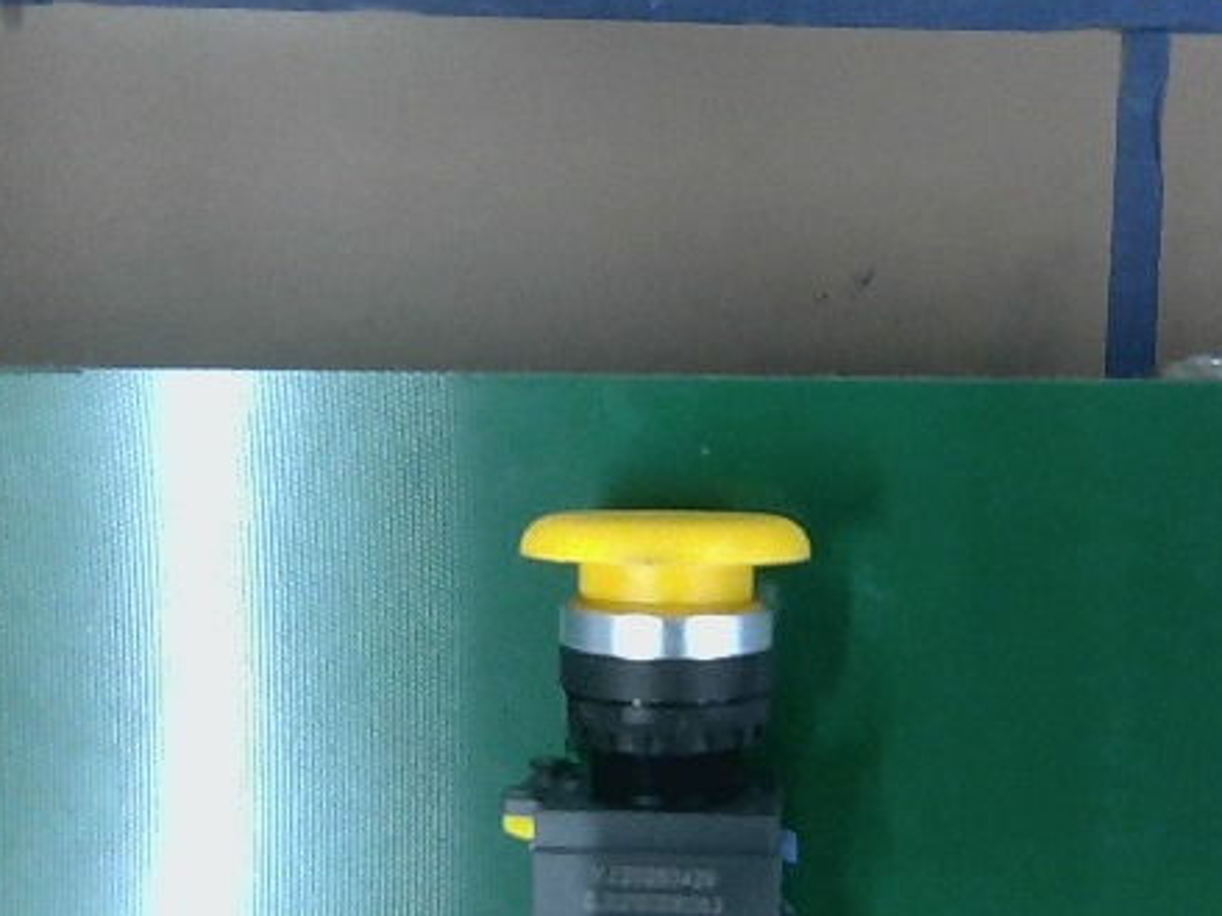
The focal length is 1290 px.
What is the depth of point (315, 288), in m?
0.27
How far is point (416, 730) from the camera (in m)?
0.20
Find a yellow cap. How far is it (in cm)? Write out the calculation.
Location: (661, 535)
Edge pixels: (665, 510), (665, 613)
Size in pixels = 613 − 510 = 103 px
Actual size ≈ 1.5 cm
Distance = focal length × actual size / size in pixels = 1290 × 1.5 / 103 = 18.8 cm
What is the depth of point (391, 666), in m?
0.20
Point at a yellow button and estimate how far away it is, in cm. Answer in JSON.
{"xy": [655, 833], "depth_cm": 17.6}
